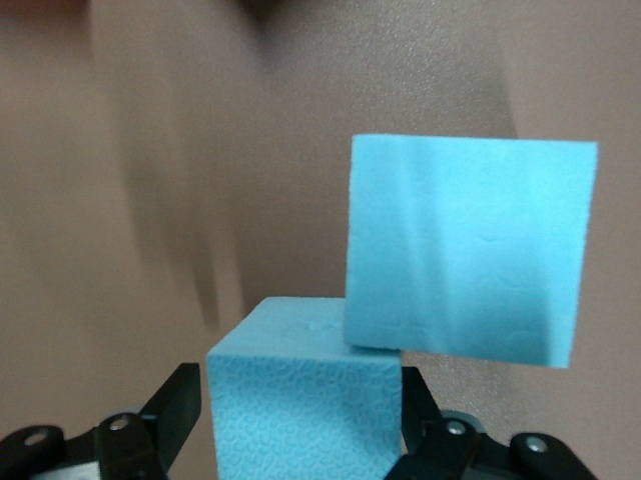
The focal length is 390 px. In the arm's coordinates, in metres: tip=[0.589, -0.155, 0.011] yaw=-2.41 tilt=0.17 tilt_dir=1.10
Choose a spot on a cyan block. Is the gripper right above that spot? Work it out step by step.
Cyan block: at (305, 404)
Where the gripper would land: (299, 390)
Error right in the picture ≈ 0.013 m
Error up in the picture ≈ 0.022 m (measured in the arm's xy plane; from this camera angle, the point appears below the landing spot)
Picture right, in the arm's axes = (cos(yaw), sin(yaw)) = (cos(-2.41), sin(-2.41)) = (-0.744, -0.668)
Picture up, in the arm's axes = (-sin(yaw), cos(yaw)) = (0.668, -0.744)
Move = error right · picture right + error up · picture up = 0.013 · (-0.744, -0.668) + 0.022 · (0.668, -0.744) = (0.005, -0.025) m
New position = tip + move = (0.589, -0.155) + (0.005, -0.025) = (0.594, -0.180) m
Distance to move = √(0.005² + (-0.025)²) = 0.025 m
Lined up (within 0.02 m)? 0.025 ≥ 0.02, so no
